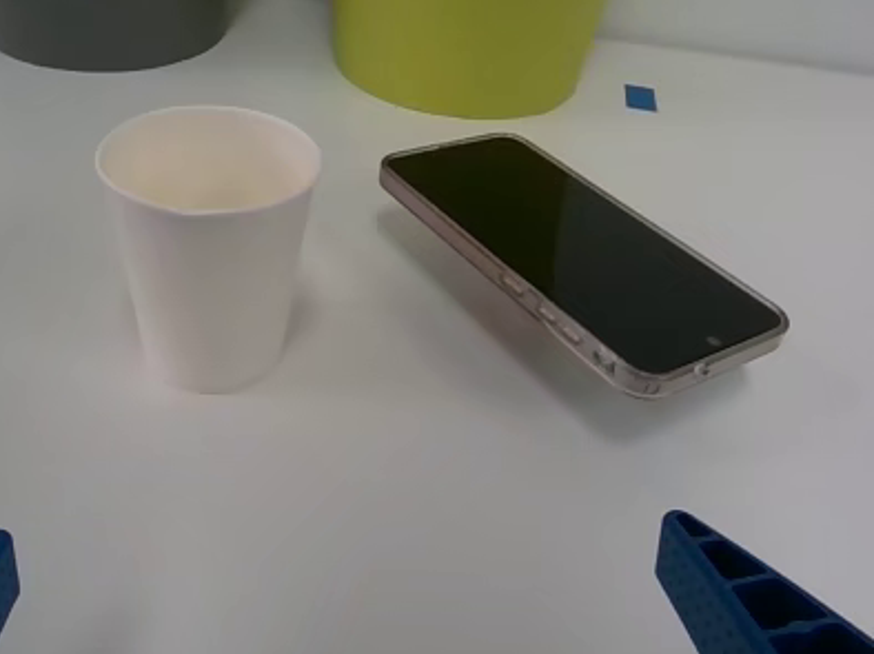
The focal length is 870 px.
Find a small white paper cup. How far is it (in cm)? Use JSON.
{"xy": [214, 242], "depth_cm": 26.0}
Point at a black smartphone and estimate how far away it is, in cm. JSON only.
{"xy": [582, 260], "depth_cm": 33.0}
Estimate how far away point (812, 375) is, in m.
0.345
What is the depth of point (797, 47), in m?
0.626
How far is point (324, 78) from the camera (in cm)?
54.5
